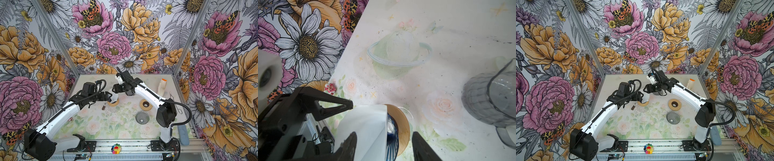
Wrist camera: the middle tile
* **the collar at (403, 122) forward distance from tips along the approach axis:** 6.7 cm.
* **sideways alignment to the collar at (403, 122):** Right: 3.9 cm.
